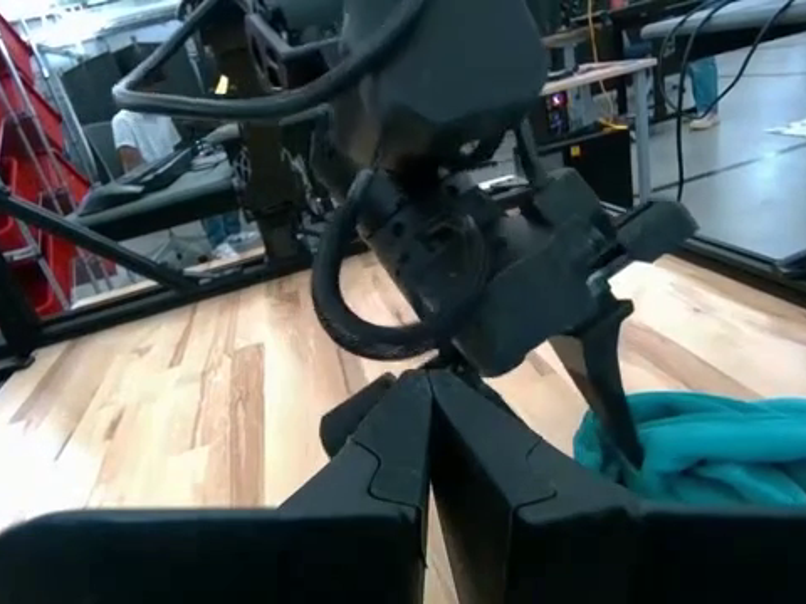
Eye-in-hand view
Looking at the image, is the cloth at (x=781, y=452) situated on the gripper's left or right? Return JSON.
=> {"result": "right"}
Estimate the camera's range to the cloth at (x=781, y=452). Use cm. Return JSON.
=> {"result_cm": 24.2}
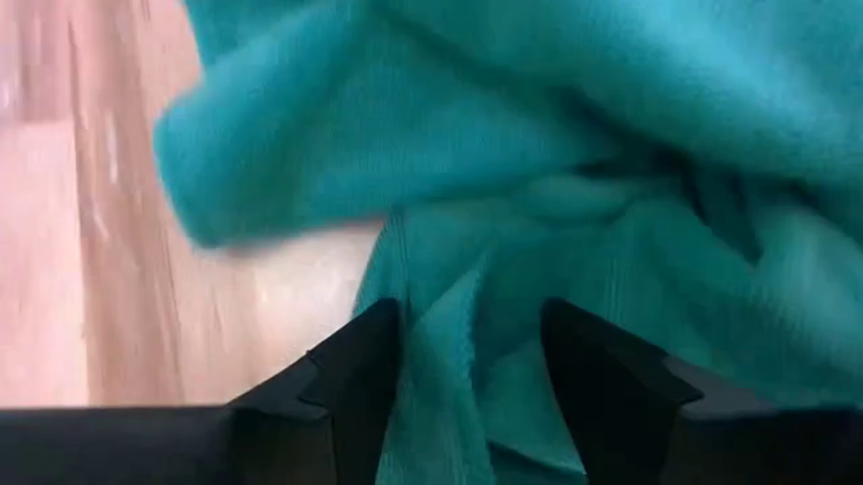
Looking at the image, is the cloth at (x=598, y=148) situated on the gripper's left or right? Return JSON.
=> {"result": "right"}
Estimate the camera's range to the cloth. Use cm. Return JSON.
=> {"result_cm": 11.4}
